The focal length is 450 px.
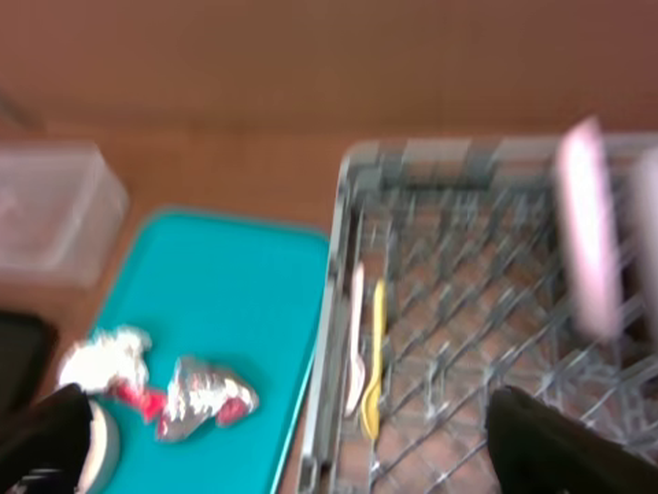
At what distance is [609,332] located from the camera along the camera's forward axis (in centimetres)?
38.2

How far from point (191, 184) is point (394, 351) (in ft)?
1.330

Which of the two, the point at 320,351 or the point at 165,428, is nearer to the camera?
the point at 320,351

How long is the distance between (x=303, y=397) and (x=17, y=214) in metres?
0.610

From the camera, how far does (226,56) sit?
60.1 centimetres

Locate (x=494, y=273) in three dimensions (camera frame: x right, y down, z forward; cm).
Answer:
(18.4, 3.0, 52.0)

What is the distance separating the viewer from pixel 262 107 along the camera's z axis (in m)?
0.675

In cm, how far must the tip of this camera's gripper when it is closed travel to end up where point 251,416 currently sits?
43.8

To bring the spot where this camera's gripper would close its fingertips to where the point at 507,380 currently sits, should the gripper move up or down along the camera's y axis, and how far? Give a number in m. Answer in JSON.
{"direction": "down", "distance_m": 0.099}

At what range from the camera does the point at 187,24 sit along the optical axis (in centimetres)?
56.5

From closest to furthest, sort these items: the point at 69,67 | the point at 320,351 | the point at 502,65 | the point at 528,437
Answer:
the point at 528,437 < the point at 320,351 < the point at 502,65 < the point at 69,67

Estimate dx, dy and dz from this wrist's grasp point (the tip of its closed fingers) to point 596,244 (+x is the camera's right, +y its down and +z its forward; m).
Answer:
(0.202, -0.036, 0.245)

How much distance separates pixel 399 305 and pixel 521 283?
0.439ft

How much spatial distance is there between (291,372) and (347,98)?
0.375 meters

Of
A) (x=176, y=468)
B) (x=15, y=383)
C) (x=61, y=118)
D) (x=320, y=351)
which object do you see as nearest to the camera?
(x=320, y=351)

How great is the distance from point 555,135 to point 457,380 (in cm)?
35.4

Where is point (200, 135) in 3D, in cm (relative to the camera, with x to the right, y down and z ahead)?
(-21.8, -18.9, 73.6)

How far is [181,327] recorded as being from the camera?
564 millimetres

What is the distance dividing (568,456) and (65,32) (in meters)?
0.789

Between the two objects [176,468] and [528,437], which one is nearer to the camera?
[528,437]

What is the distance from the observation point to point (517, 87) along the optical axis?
553 mm

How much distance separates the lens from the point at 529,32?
0.488 meters

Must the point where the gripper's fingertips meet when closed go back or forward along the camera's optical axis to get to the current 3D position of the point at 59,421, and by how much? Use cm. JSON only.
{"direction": "back", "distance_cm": 1.7}

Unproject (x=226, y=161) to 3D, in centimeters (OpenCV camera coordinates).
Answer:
(-16.3, -13.6, 69.4)

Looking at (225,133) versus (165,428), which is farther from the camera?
(225,133)

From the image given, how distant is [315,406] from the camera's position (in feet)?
1.305

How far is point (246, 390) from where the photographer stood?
0.474 metres
